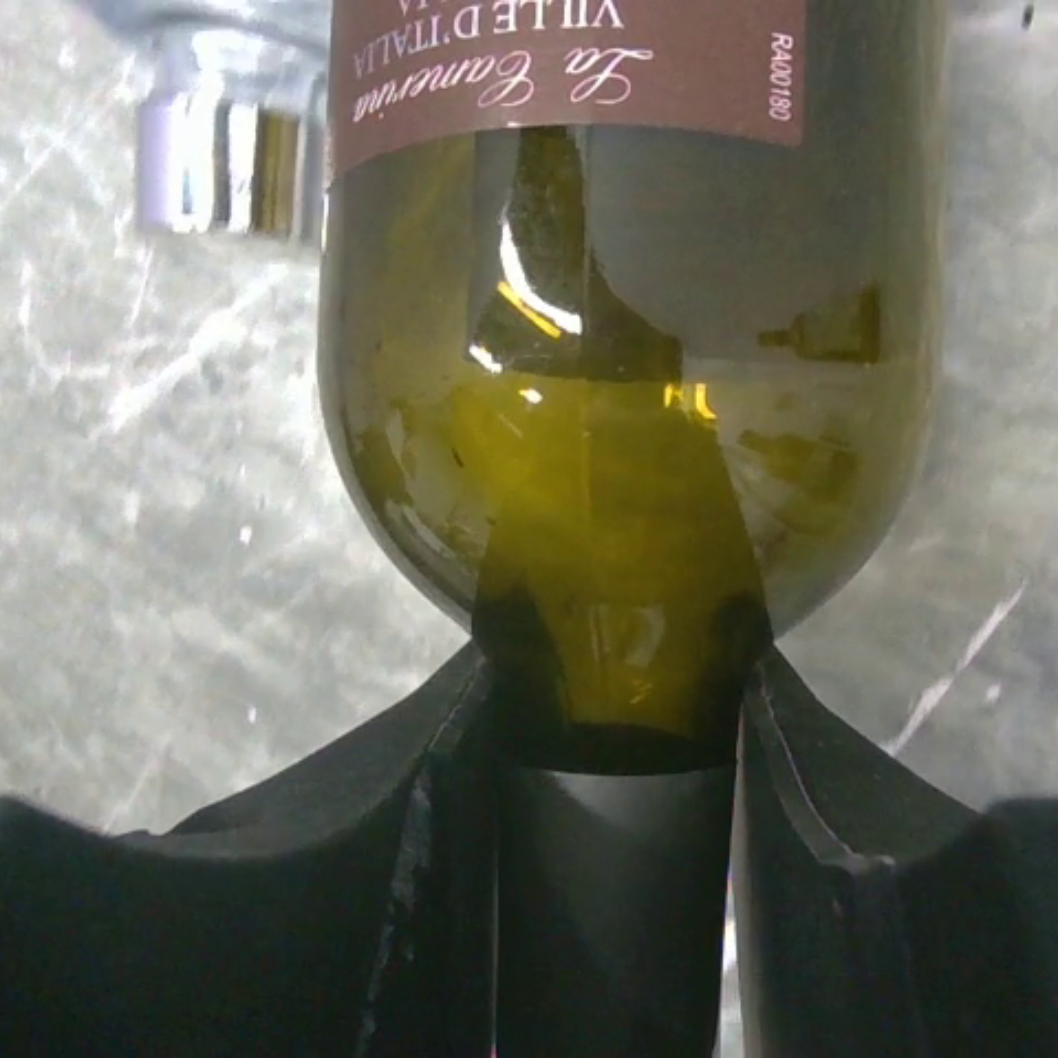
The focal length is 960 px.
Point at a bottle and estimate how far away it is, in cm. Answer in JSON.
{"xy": [631, 320], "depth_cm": 9.1}
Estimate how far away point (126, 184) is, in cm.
23.4
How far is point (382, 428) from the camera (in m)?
0.102
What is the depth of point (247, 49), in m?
0.159
